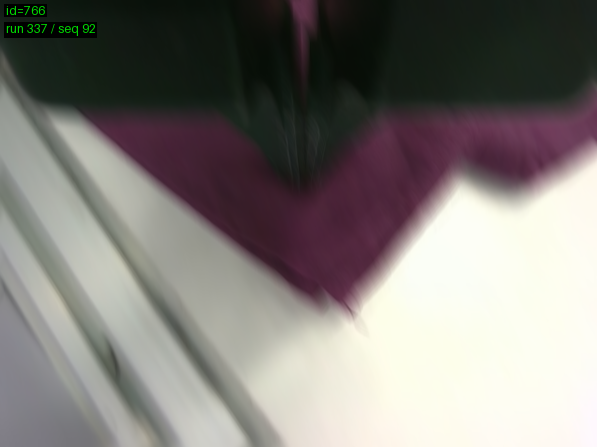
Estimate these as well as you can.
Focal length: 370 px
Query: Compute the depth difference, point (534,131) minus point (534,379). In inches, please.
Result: 0.9 inches.
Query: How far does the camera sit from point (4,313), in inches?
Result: 5.2 inches.
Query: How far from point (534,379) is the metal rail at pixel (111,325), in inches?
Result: 6.0 inches.
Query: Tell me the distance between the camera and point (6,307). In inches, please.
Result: 5.2 inches.
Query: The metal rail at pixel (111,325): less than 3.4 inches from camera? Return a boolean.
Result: False
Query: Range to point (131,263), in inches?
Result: 5.4 inches.
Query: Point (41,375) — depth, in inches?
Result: 5.0 inches.
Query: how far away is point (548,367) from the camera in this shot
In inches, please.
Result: 5.1 inches.
